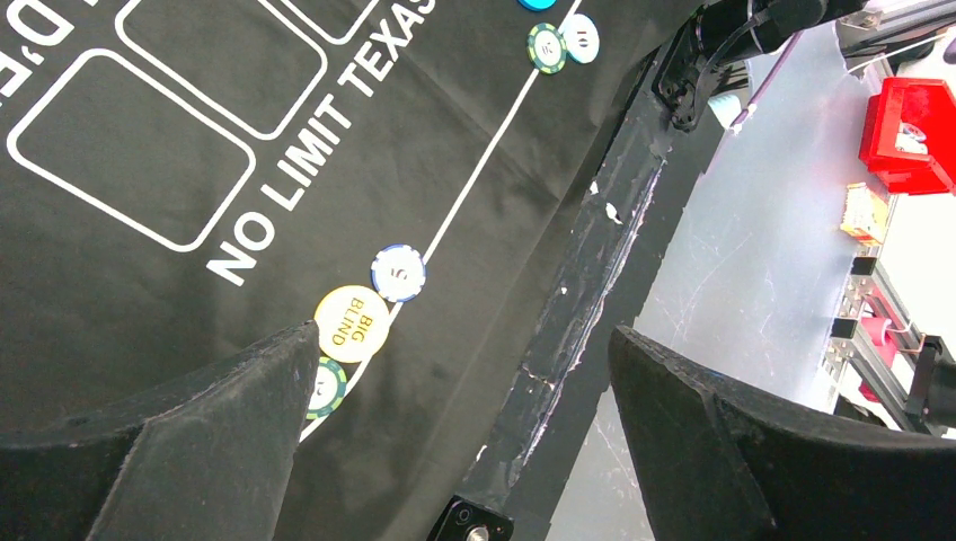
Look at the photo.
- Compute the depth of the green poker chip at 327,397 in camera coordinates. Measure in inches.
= 12.4
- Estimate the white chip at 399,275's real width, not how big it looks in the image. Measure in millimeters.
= 38
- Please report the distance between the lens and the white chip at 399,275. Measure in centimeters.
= 33.8
